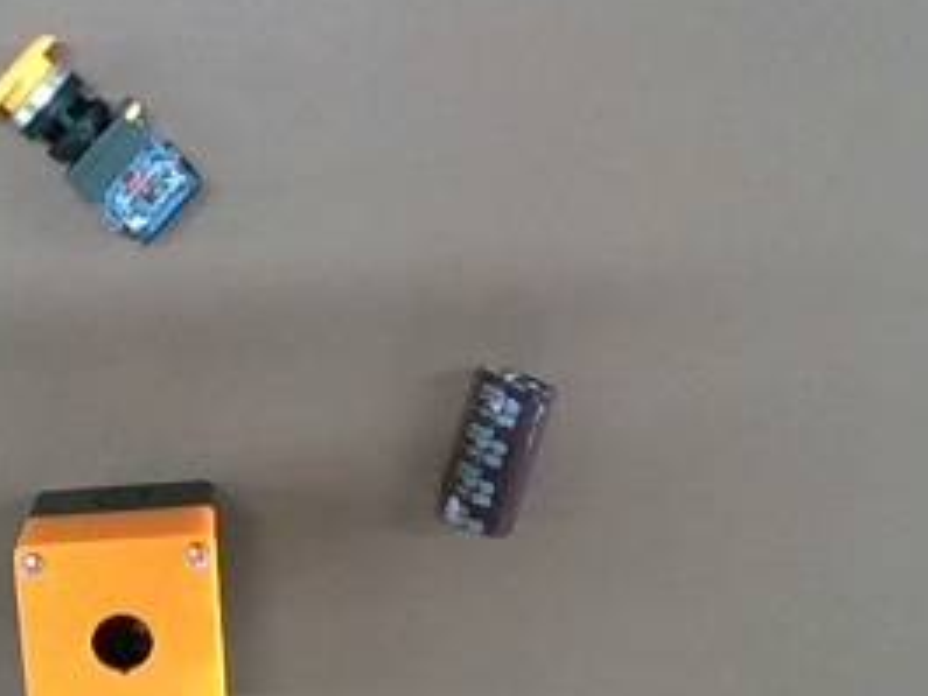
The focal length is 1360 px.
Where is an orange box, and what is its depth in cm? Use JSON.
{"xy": [120, 606], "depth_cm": 48.3}
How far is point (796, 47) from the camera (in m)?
0.528
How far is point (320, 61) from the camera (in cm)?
51.7
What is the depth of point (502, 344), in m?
0.540
